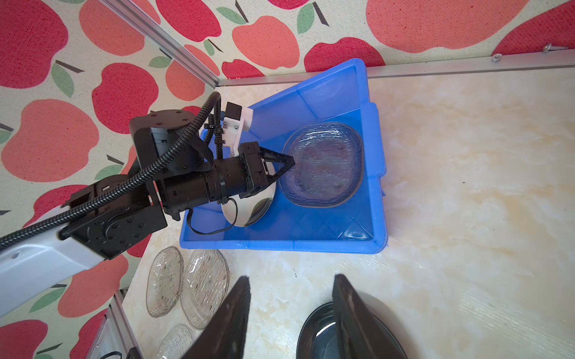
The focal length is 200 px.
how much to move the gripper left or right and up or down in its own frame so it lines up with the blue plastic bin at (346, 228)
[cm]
9.0 centimetres right / 12.7 centimetres down

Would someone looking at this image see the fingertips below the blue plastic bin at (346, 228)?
yes

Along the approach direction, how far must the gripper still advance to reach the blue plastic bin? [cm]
roughly 18.0 centimetres

